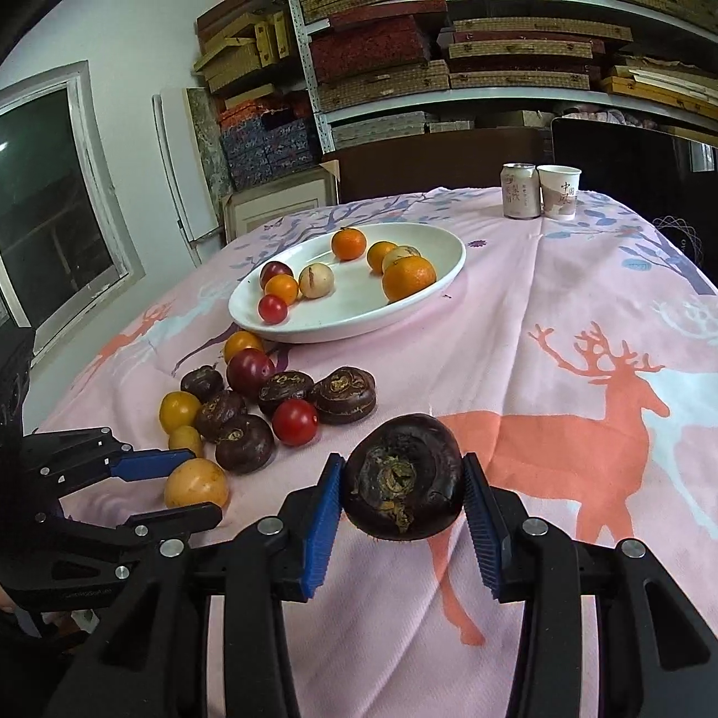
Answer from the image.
If the camera had to face away from the paper cup, which way would it rotate, right or left? -> left
If a robot cleared objects in order of distance from the camera, farthest first, would the paper cup be cleared before the large orange at pixel column 409, row 275? -> yes
Which way would a fan aimed from the large orange at pixel column 409, row 275 at the paper cup push the air, left or right as seen by the camera? -> right
If the paper cup is ranked as less distant from the camera than the large orange at pixel column 409, row 275, is that ranking wrong or correct? -> wrong
